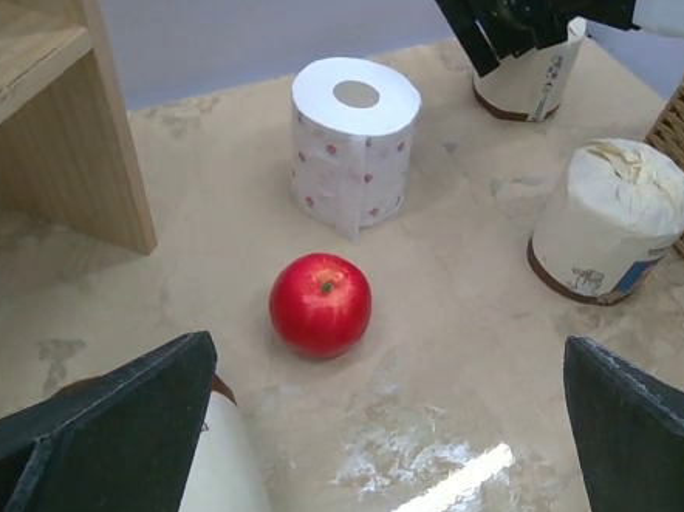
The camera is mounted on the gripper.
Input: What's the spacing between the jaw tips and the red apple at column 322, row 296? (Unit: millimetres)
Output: Measured from the fingertips, the red apple at column 322, row 296 is 289 mm away.
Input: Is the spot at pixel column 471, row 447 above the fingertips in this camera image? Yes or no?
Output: No.
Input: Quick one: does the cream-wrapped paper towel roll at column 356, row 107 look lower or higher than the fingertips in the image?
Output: The cream-wrapped paper towel roll at column 356, row 107 is higher in the image.
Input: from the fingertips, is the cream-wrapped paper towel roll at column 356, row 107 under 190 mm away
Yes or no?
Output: No.
